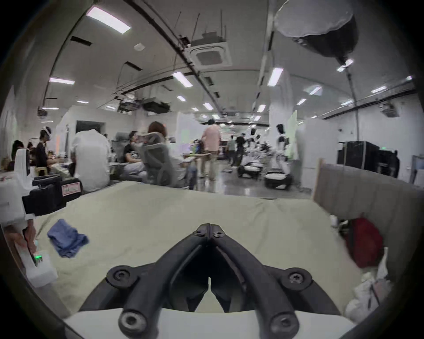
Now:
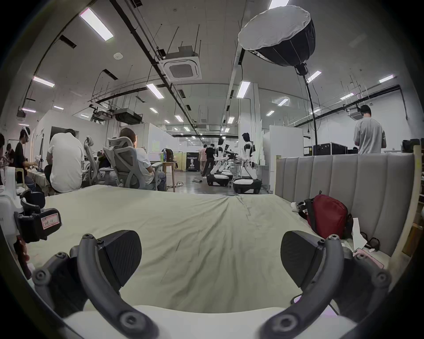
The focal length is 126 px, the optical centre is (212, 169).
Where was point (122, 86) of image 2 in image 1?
[147, 76]
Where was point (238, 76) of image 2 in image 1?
[269, 62]
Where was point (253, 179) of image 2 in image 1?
[285, 174]
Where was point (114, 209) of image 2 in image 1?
[147, 217]
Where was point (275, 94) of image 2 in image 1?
[306, 82]
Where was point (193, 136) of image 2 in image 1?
[222, 124]
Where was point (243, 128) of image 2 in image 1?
[274, 116]
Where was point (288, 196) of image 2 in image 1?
[327, 205]
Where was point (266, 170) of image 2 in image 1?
[299, 165]
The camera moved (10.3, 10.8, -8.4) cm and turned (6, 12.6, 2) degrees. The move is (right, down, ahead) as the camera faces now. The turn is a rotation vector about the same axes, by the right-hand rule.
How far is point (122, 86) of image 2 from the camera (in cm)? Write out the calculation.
In image 1: (147, 76)
Lens distortion: too large to triangulate
Depth ≈ 418.4 cm
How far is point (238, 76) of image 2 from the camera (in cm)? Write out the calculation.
In image 1: (269, 62)
Lens distortion: too large to triangulate
Depth ≈ 459.3 cm
